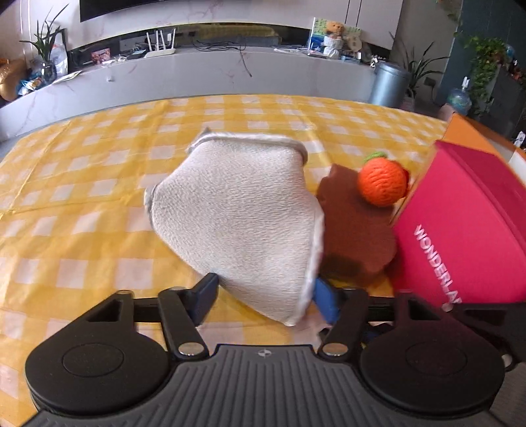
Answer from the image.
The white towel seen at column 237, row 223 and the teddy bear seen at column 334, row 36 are 5.9 feet apart.
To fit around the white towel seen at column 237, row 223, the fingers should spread 0.4 feet.
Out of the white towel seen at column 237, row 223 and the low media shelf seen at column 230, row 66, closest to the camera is the white towel.
